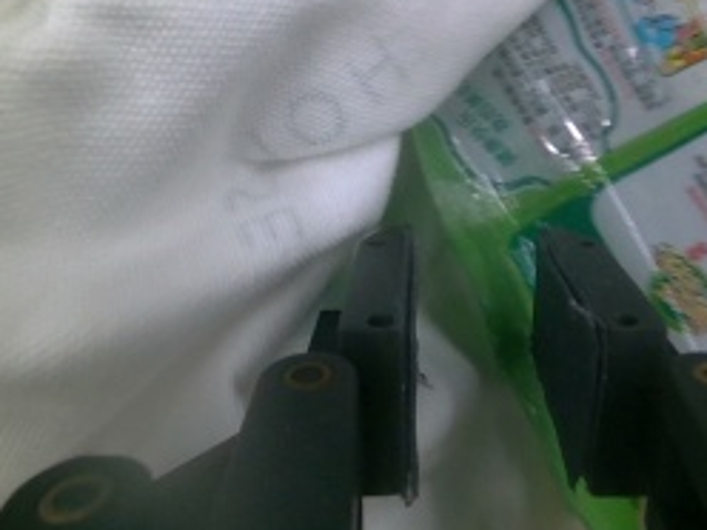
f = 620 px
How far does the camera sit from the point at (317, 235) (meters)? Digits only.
0.085
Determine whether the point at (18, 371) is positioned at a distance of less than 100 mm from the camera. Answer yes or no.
Yes
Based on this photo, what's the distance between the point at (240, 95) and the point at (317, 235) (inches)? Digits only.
0.9
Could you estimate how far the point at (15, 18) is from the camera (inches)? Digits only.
3.0
